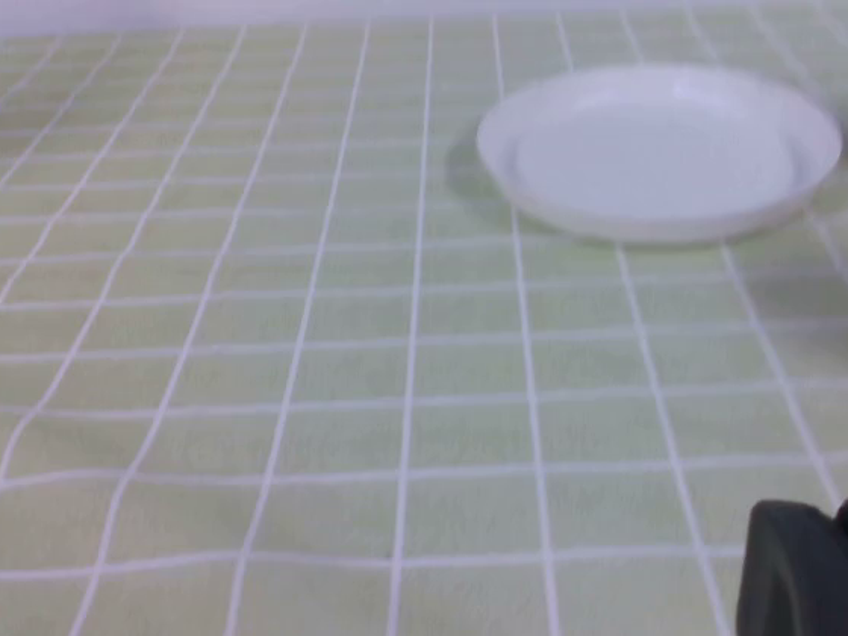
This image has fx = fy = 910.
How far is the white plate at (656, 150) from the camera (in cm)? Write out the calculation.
Physical size ≈ 19.8 cm
Opposite edges: (479, 153), (841, 153)
Size in the image = 841 − 479 = 362 px
Distance from the camera = focal length × physical size ÷ size in the image = 910 × 19.8 ÷ 362 = 49.8 cm
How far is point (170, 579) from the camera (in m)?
0.320
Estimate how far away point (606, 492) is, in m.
0.336
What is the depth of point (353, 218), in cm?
52.4
